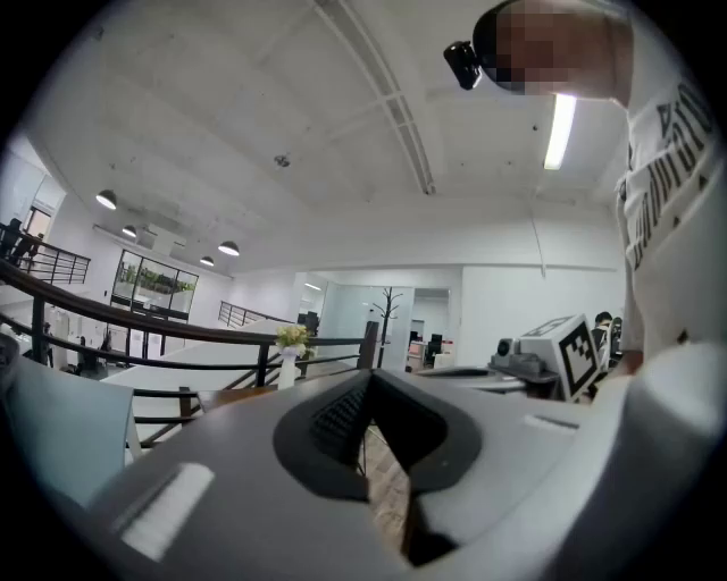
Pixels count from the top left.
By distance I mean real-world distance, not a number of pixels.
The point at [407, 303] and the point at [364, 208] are 2.49 meters apart.
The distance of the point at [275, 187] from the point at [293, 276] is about 2.08 meters.
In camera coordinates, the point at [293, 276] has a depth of 4.04 meters.
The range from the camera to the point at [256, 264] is 4.61 meters.
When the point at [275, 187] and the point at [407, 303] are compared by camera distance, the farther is the point at [407, 303].
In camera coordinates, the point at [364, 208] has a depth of 3.13 meters.
